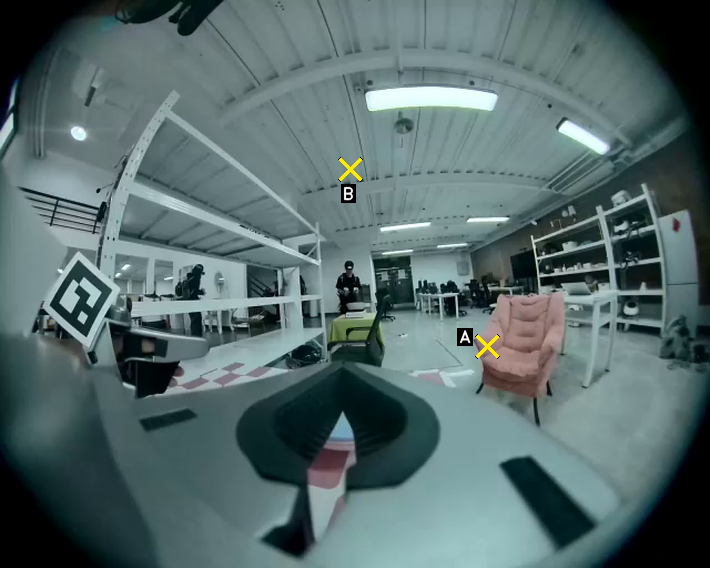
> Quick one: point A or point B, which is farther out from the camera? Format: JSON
{"answer": "point B"}
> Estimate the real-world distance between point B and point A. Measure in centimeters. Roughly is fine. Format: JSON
{"answer_cm": 276}
